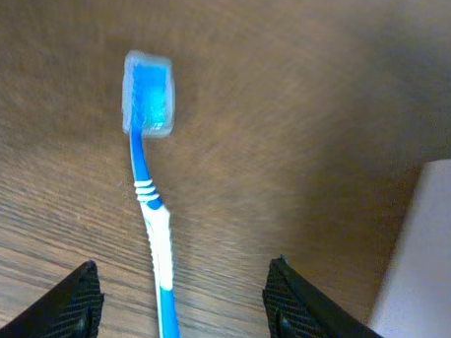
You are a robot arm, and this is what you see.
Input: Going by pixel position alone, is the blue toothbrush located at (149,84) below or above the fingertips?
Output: above
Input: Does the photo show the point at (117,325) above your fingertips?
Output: no
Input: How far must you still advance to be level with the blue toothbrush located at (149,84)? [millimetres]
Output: 80
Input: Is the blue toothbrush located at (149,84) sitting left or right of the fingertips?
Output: left
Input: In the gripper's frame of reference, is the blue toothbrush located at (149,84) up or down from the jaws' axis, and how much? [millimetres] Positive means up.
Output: 40
